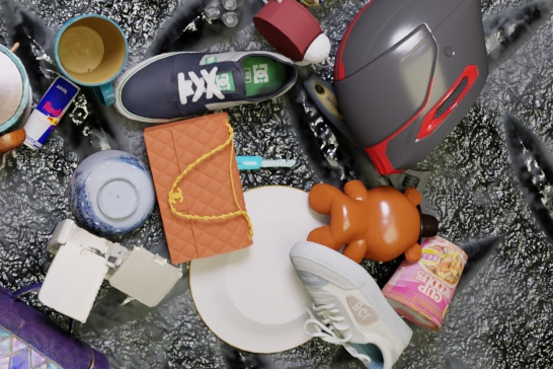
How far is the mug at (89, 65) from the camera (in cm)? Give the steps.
Endpoints: (102, 15), (102, 104)
Physical size ≈ 10.5 cm
Apparent size = 104 - 15 = 89 px
Focal length ≈ 930 px
Distance = focal length * physical size / apparent size = 930 * 10.5 / 89 = 109.7 cm
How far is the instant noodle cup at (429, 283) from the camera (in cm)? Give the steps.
Endpoints: (443, 238), (407, 319)
Physical size ≈ 12.2 cm
Apparent size = sqrt((443 - 407)^2 + (319 - 238)^2) = 89 px
Distance = focal length * physical size / apparent size = 930 * 12.2 / 89 = 127.5 cm
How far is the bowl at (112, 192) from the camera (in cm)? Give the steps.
Endpoints: (112, 150), (112, 235)
Physical size ≈ 10.7 cm
Apparent size = 235 - 150 = 85 px
Distance = focal length * physical size / apparent size = 930 * 10.7 / 85 = 117.1 cm
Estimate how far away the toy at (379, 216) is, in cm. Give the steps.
Endpoints: (311, 231), (436, 233)
Physical size ≈ 16.6 cm
Apparent size = sqrt((436 - 311)^2 + (233 - 231)^2) = 125 px
Distance = focal length * physical size / apparent size = 930 * 16.6 / 125 = 123.5 cm
